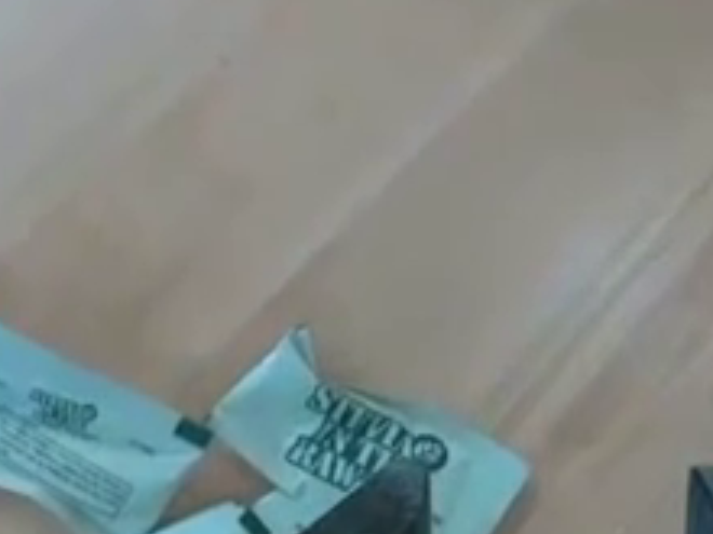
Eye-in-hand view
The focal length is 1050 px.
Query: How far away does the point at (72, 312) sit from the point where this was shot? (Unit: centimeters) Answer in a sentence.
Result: Relative to the camera, the point at (72, 312) sits at a depth of 22.4cm.
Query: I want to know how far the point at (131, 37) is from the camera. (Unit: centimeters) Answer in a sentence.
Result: The distance from the camera to the point at (131, 37) is 23.6cm.
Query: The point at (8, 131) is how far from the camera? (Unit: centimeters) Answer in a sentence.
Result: In camera coordinates, the point at (8, 131) has a depth of 23.0cm.
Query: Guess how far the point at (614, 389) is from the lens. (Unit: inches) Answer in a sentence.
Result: The point at (614, 389) is at a depth of 9.1in.
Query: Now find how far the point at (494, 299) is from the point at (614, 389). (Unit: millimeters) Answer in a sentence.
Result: The direct distance between the point at (614, 389) and the point at (494, 299) works out to 34mm.
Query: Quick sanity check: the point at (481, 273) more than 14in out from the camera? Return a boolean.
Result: false
